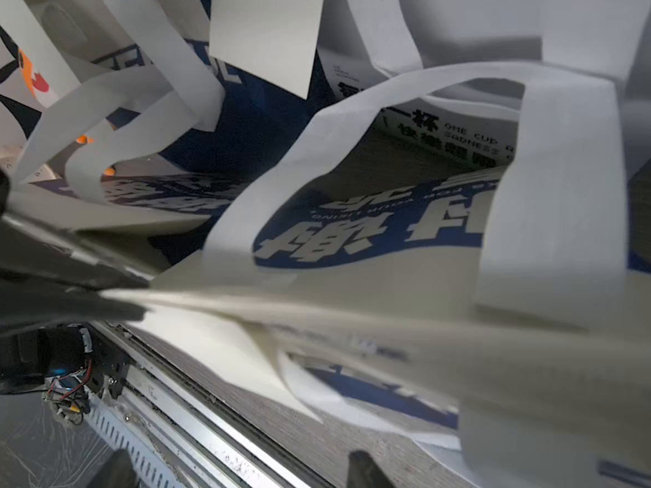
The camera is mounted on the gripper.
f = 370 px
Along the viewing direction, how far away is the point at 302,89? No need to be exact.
Approx. 20 cm.
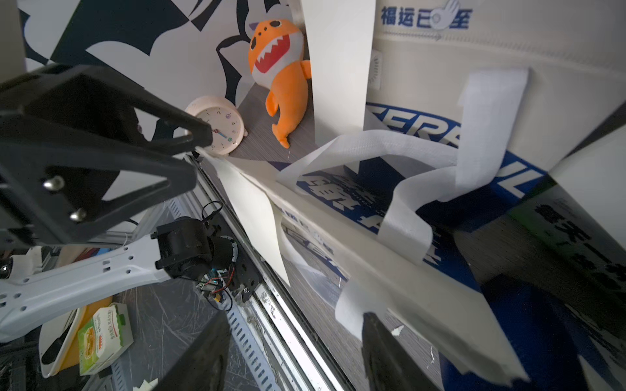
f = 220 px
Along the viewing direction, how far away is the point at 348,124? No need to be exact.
Approx. 19 cm.
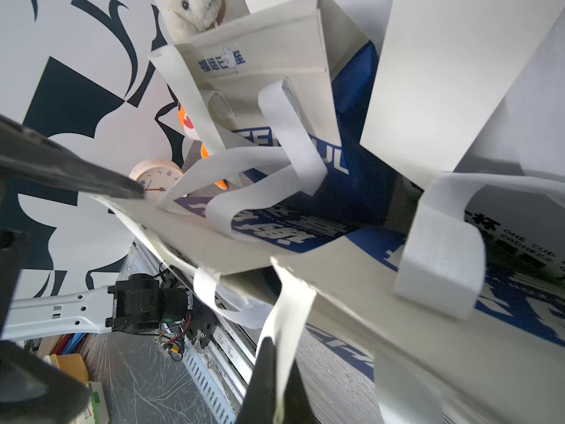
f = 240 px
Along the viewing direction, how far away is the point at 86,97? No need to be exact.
Approx. 52 cm.
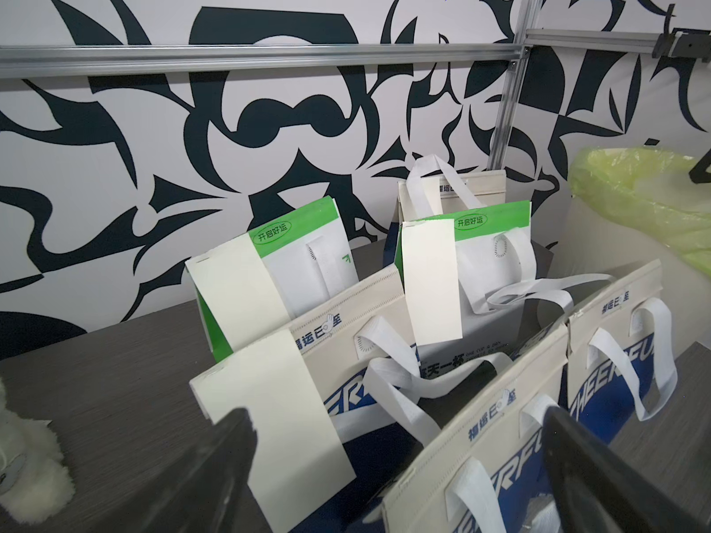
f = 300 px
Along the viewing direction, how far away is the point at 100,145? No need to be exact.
Approx. 49 cm.
